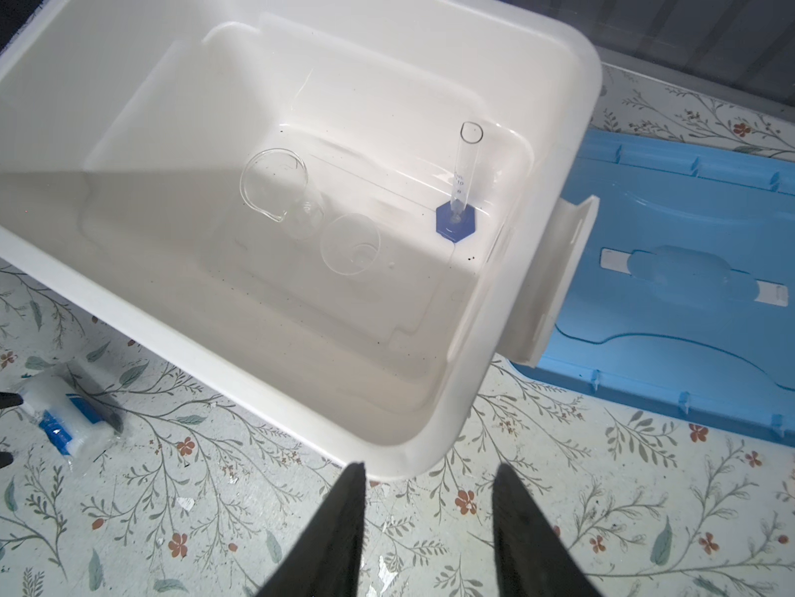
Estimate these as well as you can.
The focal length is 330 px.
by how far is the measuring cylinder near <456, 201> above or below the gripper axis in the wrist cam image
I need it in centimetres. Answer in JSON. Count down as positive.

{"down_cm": -2.2}

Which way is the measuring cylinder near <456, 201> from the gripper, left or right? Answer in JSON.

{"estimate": "right"}

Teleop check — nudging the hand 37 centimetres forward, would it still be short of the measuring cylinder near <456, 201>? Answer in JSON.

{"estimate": false}

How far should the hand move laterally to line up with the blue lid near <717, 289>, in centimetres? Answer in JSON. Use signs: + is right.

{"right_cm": 27.0}

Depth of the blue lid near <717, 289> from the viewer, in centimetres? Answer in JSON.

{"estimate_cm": 30.9}

